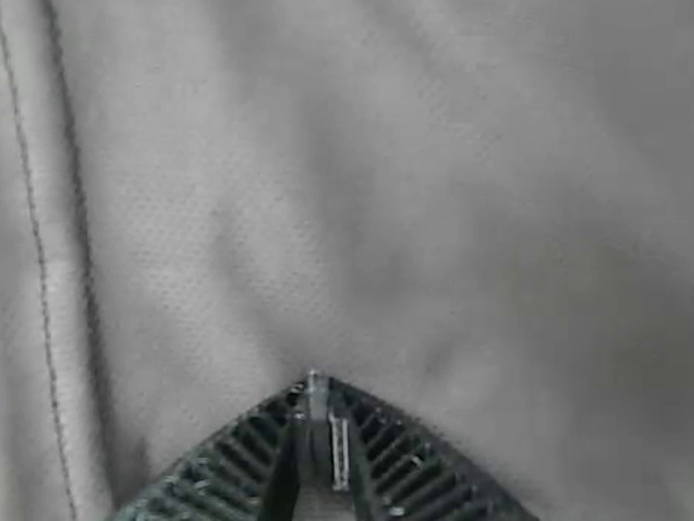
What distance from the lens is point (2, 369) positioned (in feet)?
0.449

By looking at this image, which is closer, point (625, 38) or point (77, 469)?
point (625, 38)

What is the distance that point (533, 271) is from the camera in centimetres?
13.6

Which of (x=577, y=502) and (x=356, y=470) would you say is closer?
(x=356, y=470)

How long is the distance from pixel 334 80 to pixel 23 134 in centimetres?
5.8

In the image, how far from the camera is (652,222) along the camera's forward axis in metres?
0.133

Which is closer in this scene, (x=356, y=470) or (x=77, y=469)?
(x=356, y=470)

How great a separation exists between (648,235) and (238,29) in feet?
0.285

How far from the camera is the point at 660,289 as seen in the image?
0.136 metres

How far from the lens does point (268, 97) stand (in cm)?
12.9

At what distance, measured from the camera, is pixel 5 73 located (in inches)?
4.95

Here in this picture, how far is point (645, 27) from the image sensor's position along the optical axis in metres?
0.124

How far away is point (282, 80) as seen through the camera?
5.05 inches

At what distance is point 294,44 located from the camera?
12.7 centimetres

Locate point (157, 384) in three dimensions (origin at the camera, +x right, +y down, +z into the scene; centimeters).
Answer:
(-4.0, 2.6, 14.4)

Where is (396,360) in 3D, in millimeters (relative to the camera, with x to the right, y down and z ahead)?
(10, 21, 142)

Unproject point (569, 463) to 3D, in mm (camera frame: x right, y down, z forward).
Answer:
(47, 43, 143)

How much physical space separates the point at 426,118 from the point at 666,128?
0.045 m

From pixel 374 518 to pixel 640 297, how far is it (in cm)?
7.0

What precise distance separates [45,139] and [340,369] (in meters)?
0.072

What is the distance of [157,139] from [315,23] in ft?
0.119
